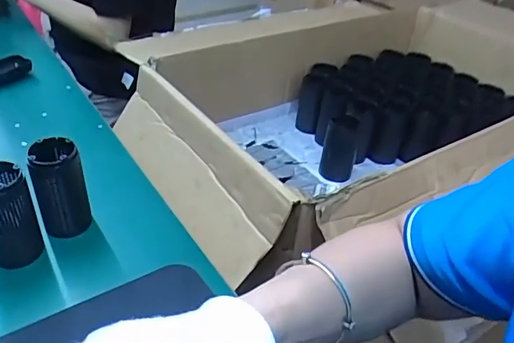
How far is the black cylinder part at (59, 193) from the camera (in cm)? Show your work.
Endpoints: (46, 138), (71, 237)
Real span ≈ 11.3 cm
Span in pixels = √((71 - 46)² + (237 - 138)²) = 102 px
Focal length ≈ 480 px
Distance from the camera = focal length × real span / span in pixels = 480 × 11.3 / 102 = 53.2 cm
